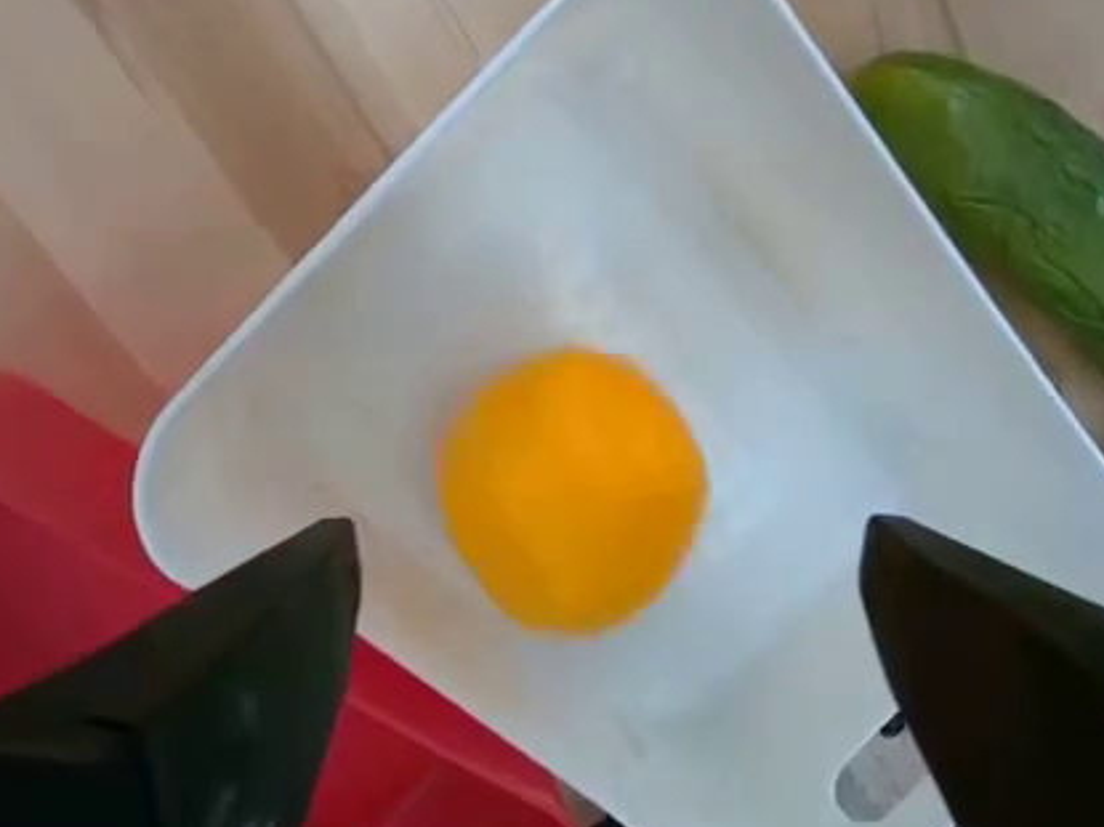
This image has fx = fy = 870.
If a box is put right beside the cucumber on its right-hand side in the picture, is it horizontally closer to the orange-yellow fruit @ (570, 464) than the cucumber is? no
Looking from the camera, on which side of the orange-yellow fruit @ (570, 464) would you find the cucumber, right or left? right
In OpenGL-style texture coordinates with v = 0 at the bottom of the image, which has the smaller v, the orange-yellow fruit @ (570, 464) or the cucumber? the orange-yellow fruit
